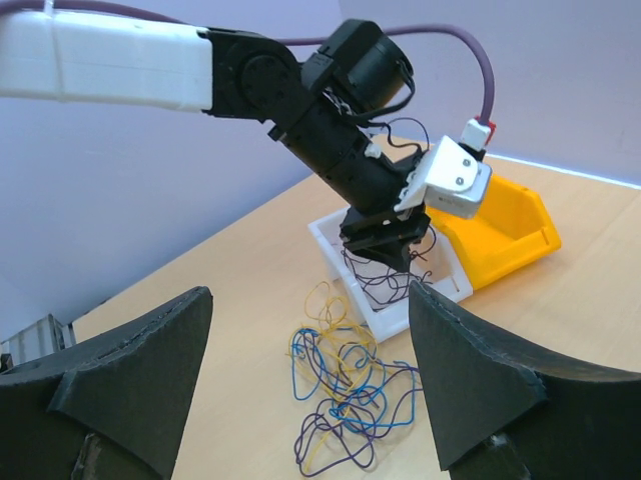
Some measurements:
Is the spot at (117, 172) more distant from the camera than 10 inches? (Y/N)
Y
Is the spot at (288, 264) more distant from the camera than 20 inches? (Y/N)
Y
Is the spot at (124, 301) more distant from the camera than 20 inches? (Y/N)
Y
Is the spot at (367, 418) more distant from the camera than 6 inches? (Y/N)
Y
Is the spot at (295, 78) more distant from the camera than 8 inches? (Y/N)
Y
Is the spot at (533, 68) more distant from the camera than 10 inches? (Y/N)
Y
